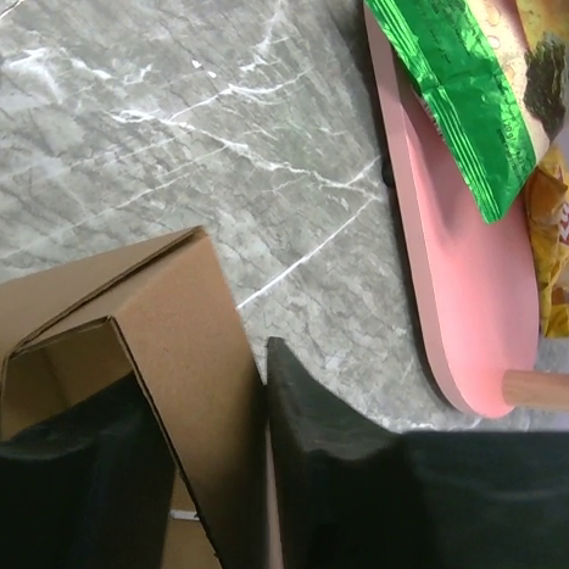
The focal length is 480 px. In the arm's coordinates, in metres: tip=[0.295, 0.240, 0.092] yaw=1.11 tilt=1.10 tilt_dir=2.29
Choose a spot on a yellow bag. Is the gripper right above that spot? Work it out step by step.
Yellow bag: at (561, 233)
Spot straight below the gripper: (117, 344)
Gap right in the picture ~ 0.426 m
Gap up in the picture ~ 0.099 m
Picture right, in the arm's axes = (cos(yaw), sin(yaw)) = (cos(1.11), sin(1.11)) = (0.445, 0.896)
Picture up, in the arm's axes = (-sin(yaw), cos(yaw)) = (-0.896, 0.445)
Move = gap right * picture right + gap up * picture up = 0.426 * (0.445, 0.896) + 0.099 * (-0.896, 0.445) = (0.101, 0.426) m
Goal = tip + move = (0.295, 0.240) + (0.101, 0.426) = (0.396, 0.666) m
Length of the move = sqrt(0.101**2 + 0.426**2) = 0.438 m
Lined up (within 0.02 m)? 0.438 >= 0.02, so no
